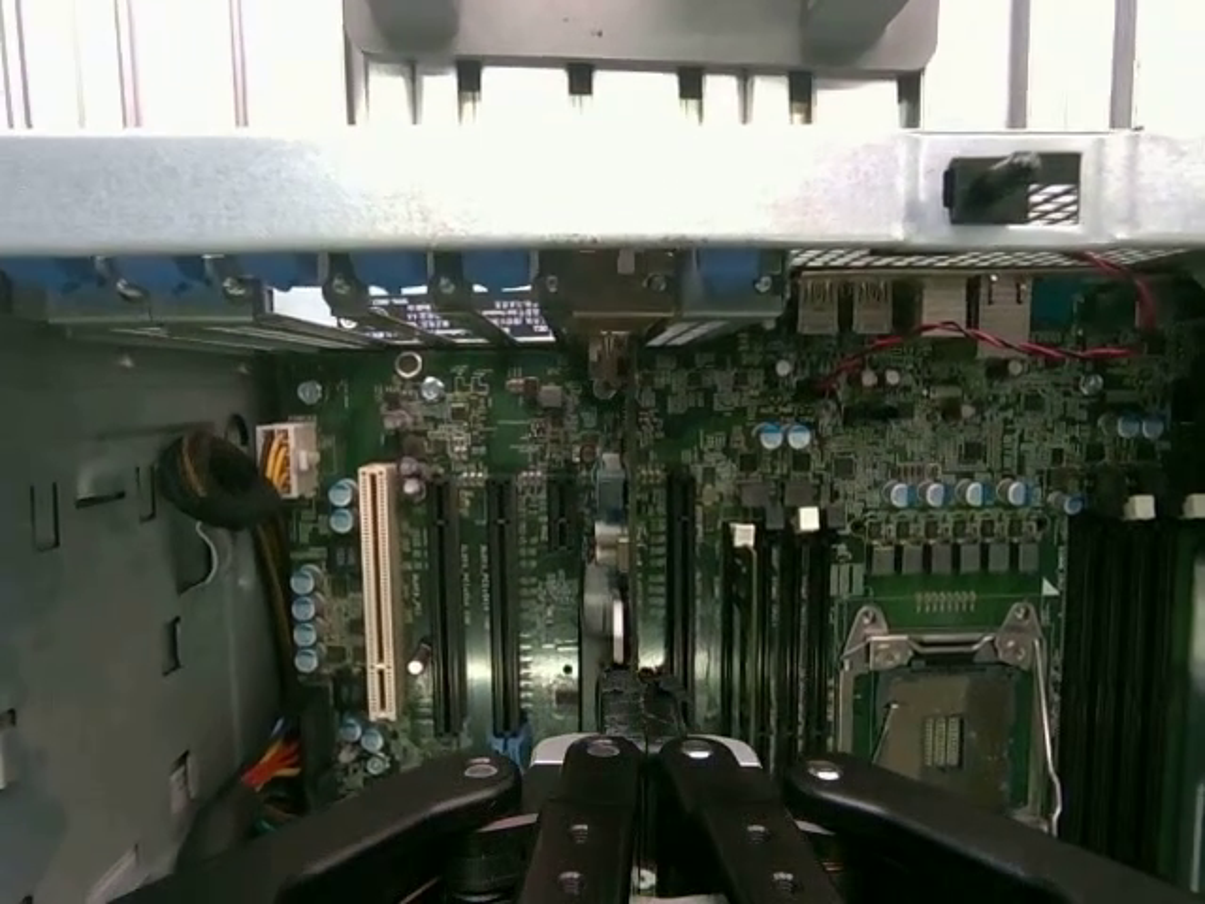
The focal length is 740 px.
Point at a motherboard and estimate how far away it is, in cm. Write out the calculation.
Position in the image: (825, 509)
Endpoints: (292, 575), (1066, 551)
Apparent span = sqrt((1066 - 292)^2 + (575 - 551)^2) = 774 px
True span: about 27.1 cm
Distance from the camera = focal length * true span / apparent span = 740 * 27.1 / 774 = 25.9 cm
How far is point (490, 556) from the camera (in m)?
0.256
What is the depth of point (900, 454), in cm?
25.8
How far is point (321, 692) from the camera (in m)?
0.253
